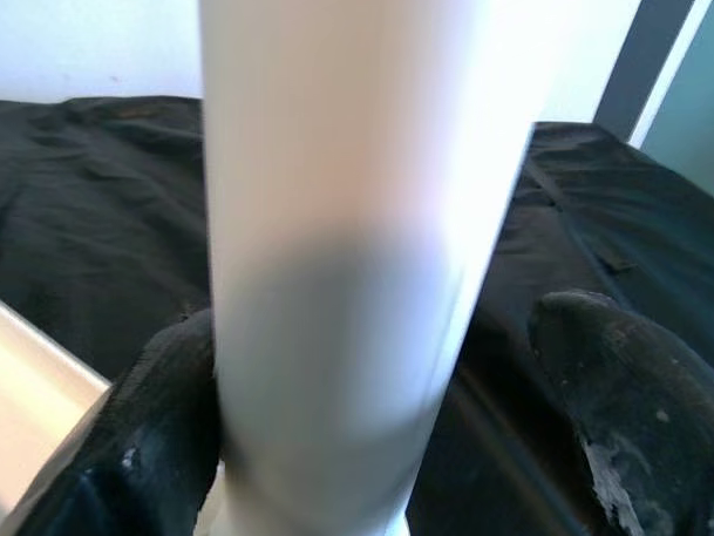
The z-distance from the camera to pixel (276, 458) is 69mm.
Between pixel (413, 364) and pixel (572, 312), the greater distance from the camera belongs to pixel (572, 312).
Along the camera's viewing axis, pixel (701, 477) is 58mm out.
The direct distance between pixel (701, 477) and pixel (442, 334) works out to 36mm.
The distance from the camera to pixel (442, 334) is 62mm.
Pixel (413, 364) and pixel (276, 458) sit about 26mm from each other.
